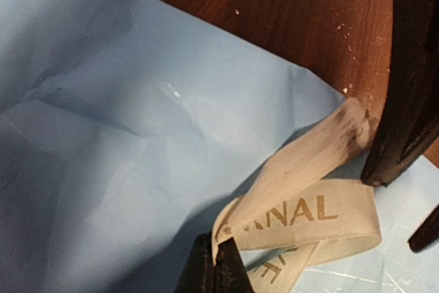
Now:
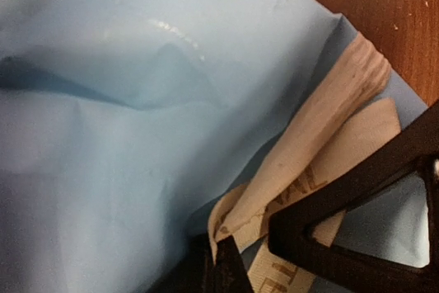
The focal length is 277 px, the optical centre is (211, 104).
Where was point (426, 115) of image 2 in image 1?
on the gripper
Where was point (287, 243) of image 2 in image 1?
moved
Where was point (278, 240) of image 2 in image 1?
moved
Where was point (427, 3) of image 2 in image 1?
hidden
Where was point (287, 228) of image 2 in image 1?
moved
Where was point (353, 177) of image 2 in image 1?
on the gripper
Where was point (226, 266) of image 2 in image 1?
on the gripper
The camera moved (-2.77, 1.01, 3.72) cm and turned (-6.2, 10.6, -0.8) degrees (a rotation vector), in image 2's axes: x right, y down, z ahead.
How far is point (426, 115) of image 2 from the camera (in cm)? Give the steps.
Same point in image 1: it moves with the camera, so can't triangulate
Estimated depth ~ 6.0 cm
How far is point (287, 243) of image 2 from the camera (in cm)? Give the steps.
Same point in image 1: it moved, so can't triangulate
Estimated depth ~ 8.6 cm
